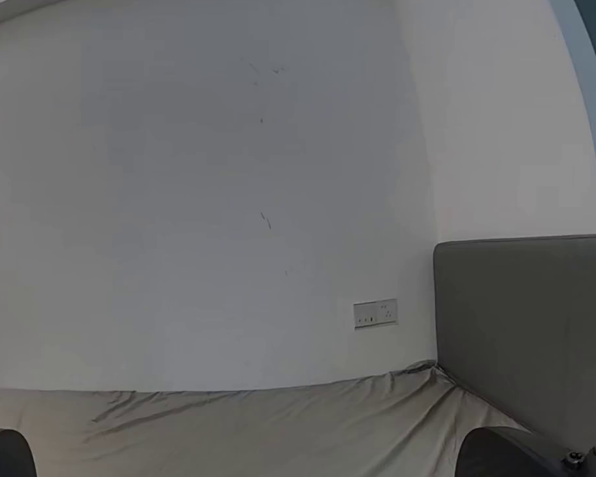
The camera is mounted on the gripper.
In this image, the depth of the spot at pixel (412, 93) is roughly 1.46 meters.
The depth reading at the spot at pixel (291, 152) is 1.40 meters.
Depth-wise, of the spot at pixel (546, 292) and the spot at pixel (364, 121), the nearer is the spot at pixel (546, 292).
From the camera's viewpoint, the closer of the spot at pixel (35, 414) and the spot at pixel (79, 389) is the spot at pixel (35, 414).
